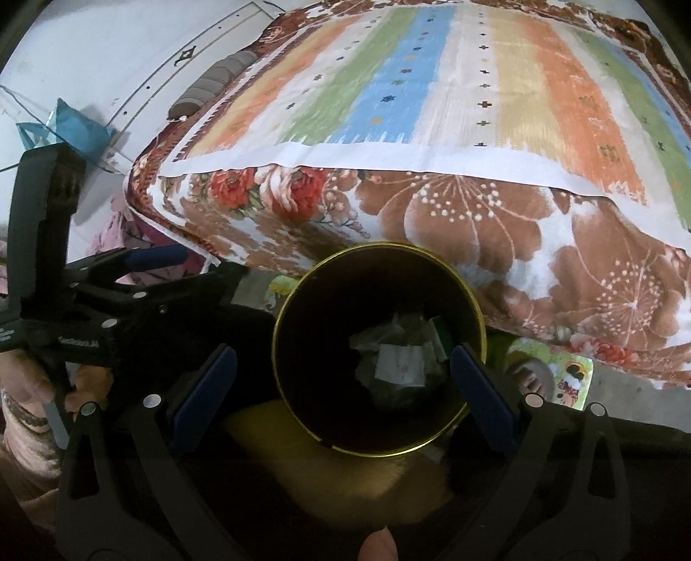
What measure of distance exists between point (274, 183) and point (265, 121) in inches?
7.41

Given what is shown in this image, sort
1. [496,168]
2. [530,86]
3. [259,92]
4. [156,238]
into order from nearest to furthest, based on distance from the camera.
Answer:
[496,168] < [530,86] < [259,92] < [156,238]

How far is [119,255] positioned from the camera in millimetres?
154

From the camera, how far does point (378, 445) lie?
244 millimetres

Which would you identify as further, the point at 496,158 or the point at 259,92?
the point at 259,92

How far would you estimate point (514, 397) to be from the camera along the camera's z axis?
6.6cm

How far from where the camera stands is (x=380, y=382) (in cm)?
44.4

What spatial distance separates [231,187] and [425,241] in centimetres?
32.7

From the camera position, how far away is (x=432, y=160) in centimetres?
25.7

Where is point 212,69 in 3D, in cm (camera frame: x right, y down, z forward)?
(-52.6, -82.2, 73.6)

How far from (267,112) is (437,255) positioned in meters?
0.433

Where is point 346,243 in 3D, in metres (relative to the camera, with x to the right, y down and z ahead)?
(0.005, -0.039, 0.350)

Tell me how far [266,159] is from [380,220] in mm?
210

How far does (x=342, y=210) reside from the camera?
0.307 m

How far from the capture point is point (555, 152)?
0.667ft

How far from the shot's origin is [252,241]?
57.5 centimetres

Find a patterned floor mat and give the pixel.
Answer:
(566, 380)

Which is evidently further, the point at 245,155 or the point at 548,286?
the point at 245,155
